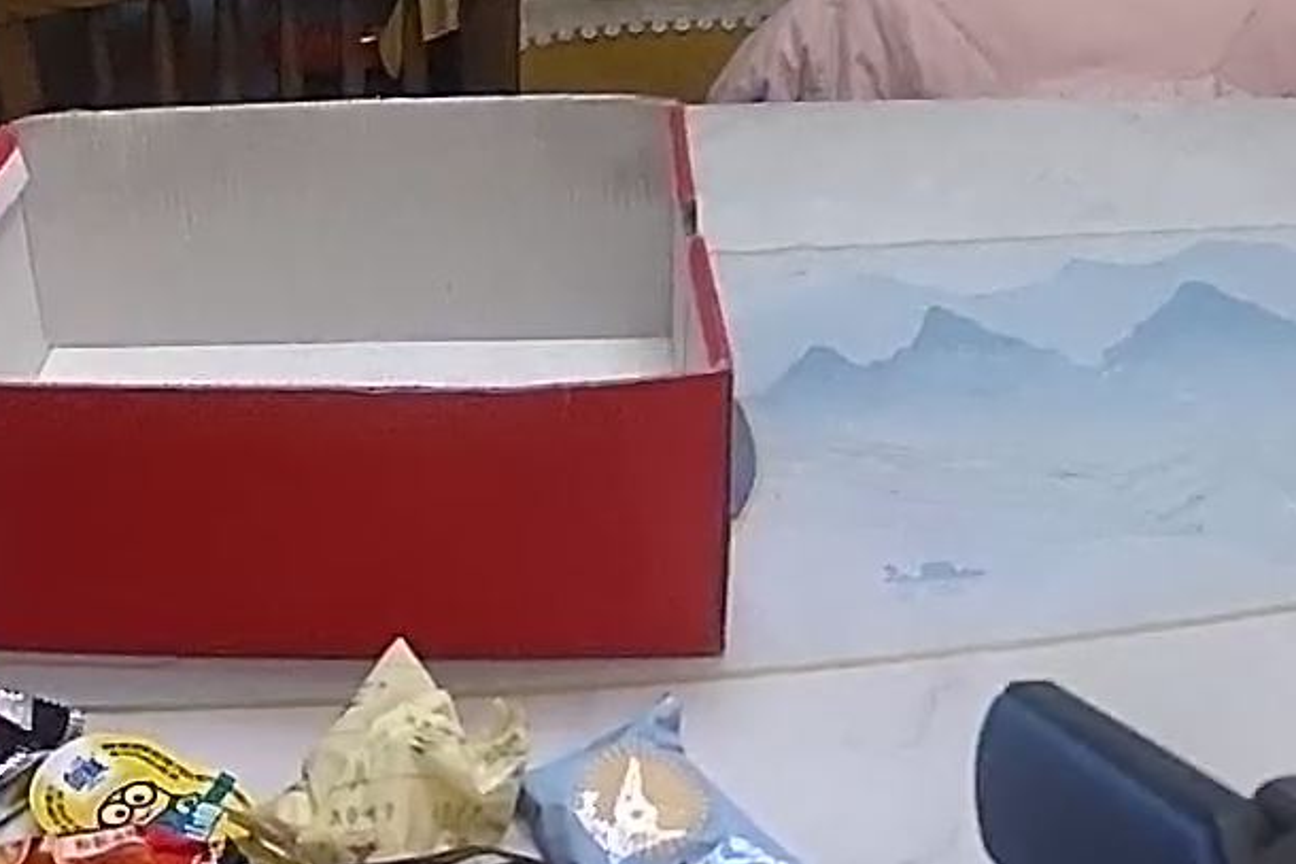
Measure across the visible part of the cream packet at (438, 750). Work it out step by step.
Physical span ≈ 6.3 cm
Endpoints: (297, 779), (528, 732)
Span in pixels = √((528 - 297)² + (779 - 732)²) = 236 px
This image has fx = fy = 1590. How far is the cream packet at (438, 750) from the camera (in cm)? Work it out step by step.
Depth = focal length · physical span / span in pixels = 1590 · 6.3 / 236 = 42.4 cm
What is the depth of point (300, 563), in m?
0.481
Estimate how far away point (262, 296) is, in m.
0.673
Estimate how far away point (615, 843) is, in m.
0.412
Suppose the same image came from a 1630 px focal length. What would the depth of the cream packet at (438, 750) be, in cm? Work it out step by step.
Depth = focal length · physical span / span in pixels = 1630 · 6.3 / 236 = 43.5 cm
